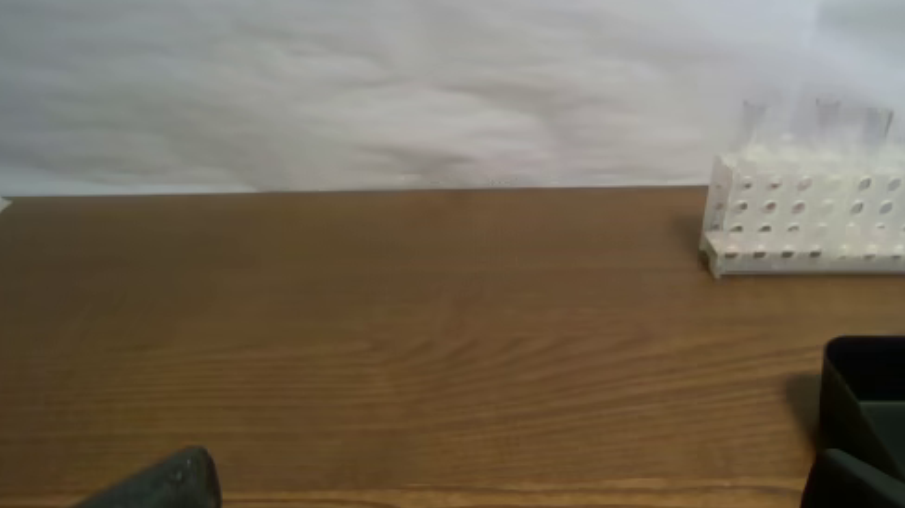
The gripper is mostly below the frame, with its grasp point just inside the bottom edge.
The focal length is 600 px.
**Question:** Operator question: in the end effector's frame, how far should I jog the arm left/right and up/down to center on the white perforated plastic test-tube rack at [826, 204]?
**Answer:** right: 23.2 cm, down: 8.6 cm

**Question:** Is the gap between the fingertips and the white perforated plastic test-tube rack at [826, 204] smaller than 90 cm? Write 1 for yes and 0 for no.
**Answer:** 1

